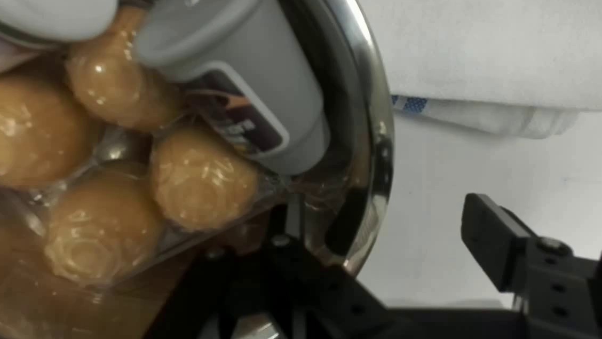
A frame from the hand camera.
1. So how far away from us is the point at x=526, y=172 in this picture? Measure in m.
Looks like 0.216 m.
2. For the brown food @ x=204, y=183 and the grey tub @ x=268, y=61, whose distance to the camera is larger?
The brown food is deeper.
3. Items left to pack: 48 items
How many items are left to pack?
48 items
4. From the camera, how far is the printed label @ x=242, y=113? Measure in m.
I'd say 0.112 m.
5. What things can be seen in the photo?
metal bowl, round brown items in clear plastic, lidded containers, white cloth, black gripper
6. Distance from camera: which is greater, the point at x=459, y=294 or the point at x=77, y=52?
The point at x=459, y=294, it's more distant.
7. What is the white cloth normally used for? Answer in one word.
wiping
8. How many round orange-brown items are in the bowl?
four
